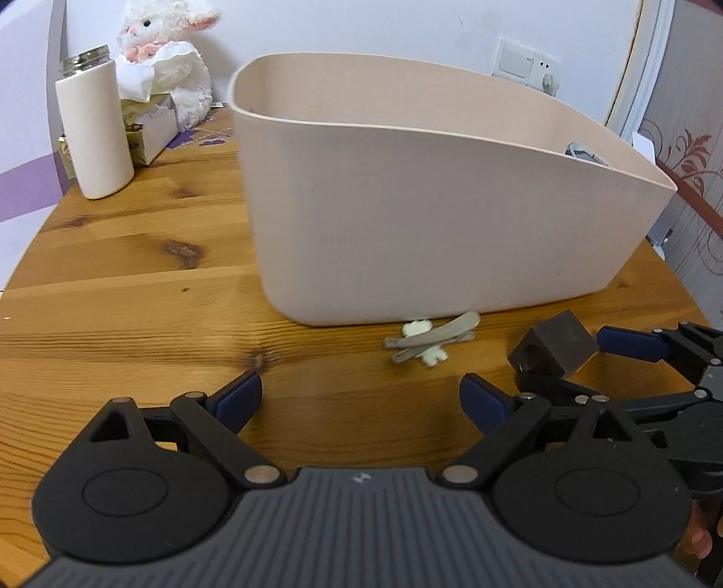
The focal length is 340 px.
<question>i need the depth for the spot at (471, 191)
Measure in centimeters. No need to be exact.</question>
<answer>12 cm</answer>
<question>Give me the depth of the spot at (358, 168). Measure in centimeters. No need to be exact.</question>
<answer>11 cm</answer>
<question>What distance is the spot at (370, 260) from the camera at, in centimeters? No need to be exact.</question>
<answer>14 cm</answer>
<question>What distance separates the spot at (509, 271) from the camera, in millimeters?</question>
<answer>169 mm</answer>
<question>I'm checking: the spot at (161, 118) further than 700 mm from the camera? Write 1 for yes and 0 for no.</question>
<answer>0</answer>
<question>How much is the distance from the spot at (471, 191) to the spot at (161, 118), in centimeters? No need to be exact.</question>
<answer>39 cm</answer>
